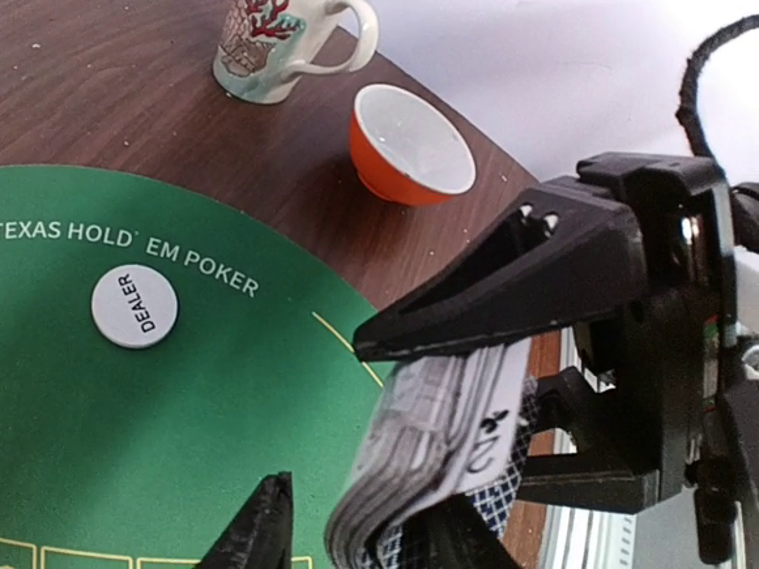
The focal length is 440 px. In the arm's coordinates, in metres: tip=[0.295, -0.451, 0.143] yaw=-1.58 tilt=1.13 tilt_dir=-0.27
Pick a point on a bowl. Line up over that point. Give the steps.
Bowl: pixel (412, 157)
Spot straight below the gripper: (357, 493)
Error right in the image ≈ 0.110 m
Error up in the image ≈ 0.292 m
Image right, in the arm's axes = (cos(yaw), sin(yaw)) = (cos(-1.58), sin(-1.58)) = (-0.009, -1.000)
Image up, in the arm's axes = (-sin(yaw), cos(yaw)) = (1.000, -0.009)
Move = error right × image right + error up × image up = 0.110 × (-0.009, -1.000) + 0.292 × (1.000, -0.009) = (0.291, -0.113) m
Target = tip + move = (0.295, -0.451) + (0.291, -0.113) = (0.586, -0.564) m
Distance to move = √(0.291² + (-0.113)²) = 0.312 m
Already lined up (within 0.02 m)? 0.312 ≥ 0.02, so no
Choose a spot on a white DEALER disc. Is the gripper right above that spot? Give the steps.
White DEALER disc: pixel (133, 298)
Spot straight below the gripper: (357, 493)
Error right in the image ≈ -0.070 m
Error up in the image ≈ 0.099 m
Image right, in the arm's axes = (cos(yaw), sin(yaw)) = (cos(-1.58), sin(-1.58)) = (-0.009, -1.000)
Image up, in the arm's axes = (-sin(yaw), cos(yaw)) = (1.000, -0.009)
Move = error right × image right + error up × image up = -0.070 × (-0.009, -1.000) + 0.099 × (1.000, -0.009) = (0.100, 0.069) m
Target = tip + move = (0.295, -0.451) + (0.100, 0.069) = (0.395, -0.382) m
Distance to move = √(0.100² + 0.069²) = 0.121 m
Lined up (within 0.02 m)? 0.121 ≥ 0.02, so no
